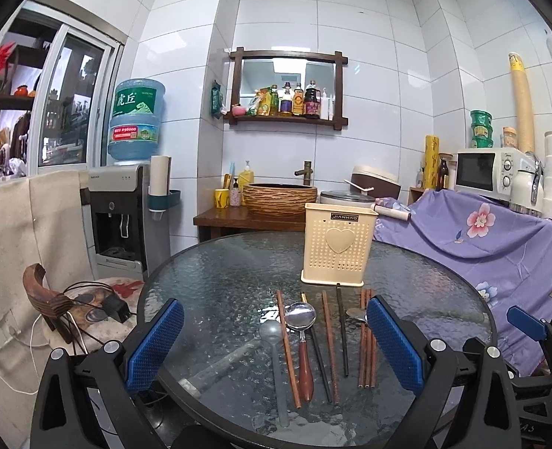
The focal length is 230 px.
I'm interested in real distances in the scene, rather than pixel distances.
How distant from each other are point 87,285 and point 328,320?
0.676 meters

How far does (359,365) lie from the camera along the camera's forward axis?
231mm

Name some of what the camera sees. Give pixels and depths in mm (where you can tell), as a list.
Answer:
- water dispenser (124, 220)
- round glass table (217, 280)
- translucent plastic spoon (274, 350): 261 mm
- basin (280, 202): 1020 mm
- cream perforated utensil holder (337, 243): 423 mm
- wood-handled steel spoon (302, 317): 309 mm

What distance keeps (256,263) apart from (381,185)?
0.929 meters

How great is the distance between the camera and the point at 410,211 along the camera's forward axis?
0.925 m

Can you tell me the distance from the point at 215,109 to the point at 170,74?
0.331 meters

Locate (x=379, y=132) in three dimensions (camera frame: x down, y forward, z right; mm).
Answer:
(-615, 1312, 685)

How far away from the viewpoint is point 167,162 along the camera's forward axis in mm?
836

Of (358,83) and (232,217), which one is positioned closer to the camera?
(232,217)

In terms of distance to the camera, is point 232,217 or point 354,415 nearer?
point 354,415

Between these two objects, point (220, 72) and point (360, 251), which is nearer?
point (360, 251)

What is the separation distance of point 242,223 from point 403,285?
29.01 inches

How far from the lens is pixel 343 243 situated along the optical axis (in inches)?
16.58

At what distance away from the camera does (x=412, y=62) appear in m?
1.152

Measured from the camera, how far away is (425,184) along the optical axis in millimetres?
1215

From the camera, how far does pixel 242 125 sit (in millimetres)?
1355

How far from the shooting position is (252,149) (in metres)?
1.385

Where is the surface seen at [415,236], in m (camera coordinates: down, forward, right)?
(0.049, 0.871, 0.613)
